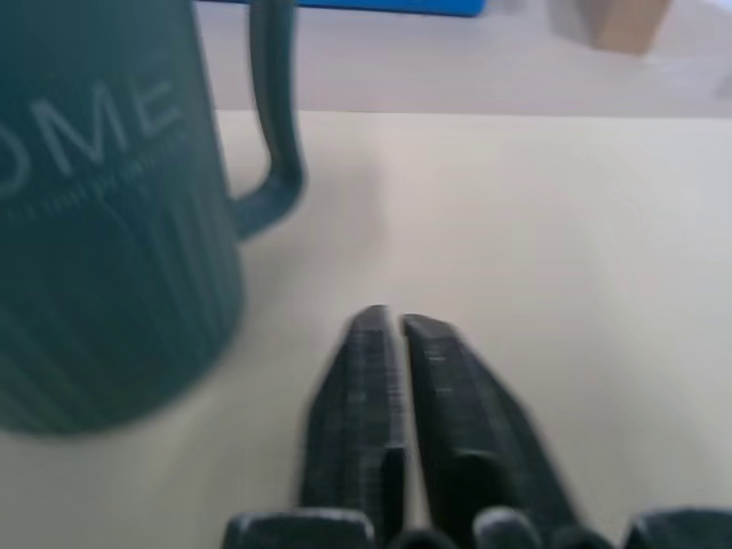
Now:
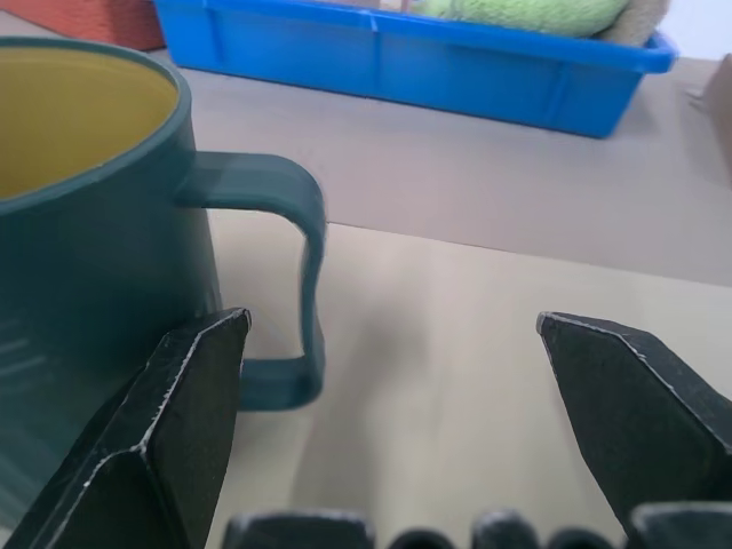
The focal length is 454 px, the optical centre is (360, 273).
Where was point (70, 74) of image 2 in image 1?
out of view
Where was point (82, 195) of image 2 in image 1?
on the gripper
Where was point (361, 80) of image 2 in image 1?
out of view
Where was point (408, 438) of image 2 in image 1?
[321, 273]
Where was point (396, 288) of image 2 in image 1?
hidden
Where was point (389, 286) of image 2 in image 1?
hidden
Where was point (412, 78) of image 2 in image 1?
out of view
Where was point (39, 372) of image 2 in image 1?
on the gripper
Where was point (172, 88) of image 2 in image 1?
out of view
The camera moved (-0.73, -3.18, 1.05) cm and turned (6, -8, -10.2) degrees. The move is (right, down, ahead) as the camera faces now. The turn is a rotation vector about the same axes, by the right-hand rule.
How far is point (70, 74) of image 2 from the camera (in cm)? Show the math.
Same point in image 1: out of view, so can't triangulate
Estimated depth ≈ 10.2 cm
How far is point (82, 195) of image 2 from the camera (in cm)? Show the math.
Same point in image 1: it moves with the camera, so can't triangulate
Estimated depth ≈ 6.4 cm
